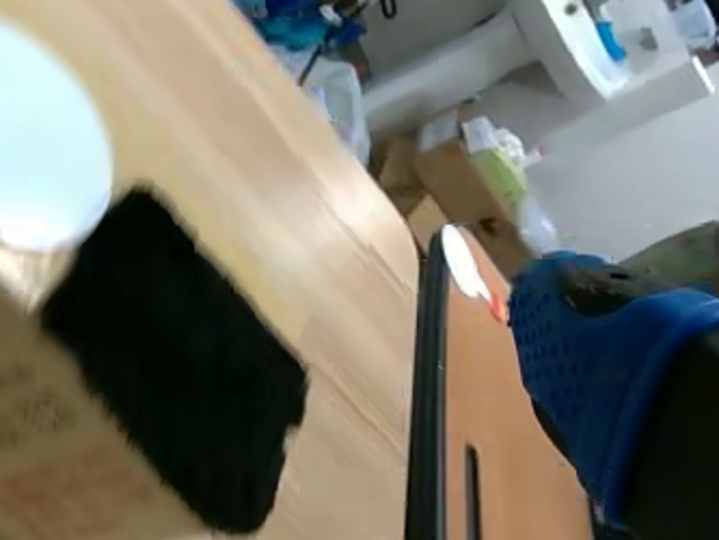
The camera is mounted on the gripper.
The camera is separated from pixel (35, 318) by 8.4 inches.
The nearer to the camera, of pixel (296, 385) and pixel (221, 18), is pixel (296, 385).
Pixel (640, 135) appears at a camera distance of 92.6 inches.
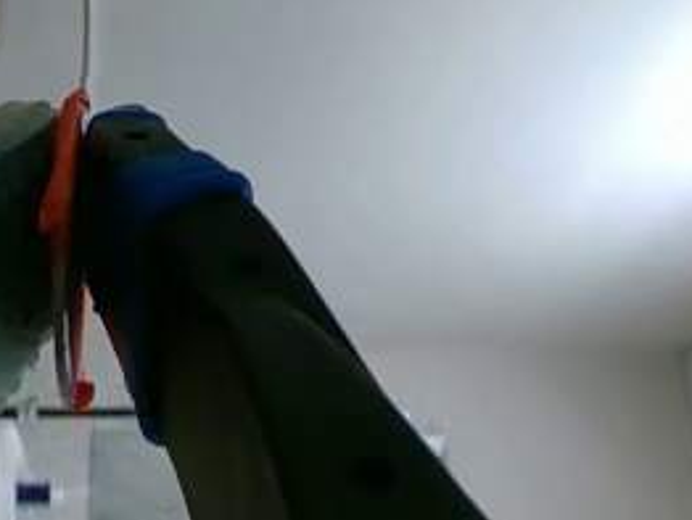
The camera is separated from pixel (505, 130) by 69.0 inches.
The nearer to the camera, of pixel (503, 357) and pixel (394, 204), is pixel (394, 204).
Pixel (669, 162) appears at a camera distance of 74.5 inches.
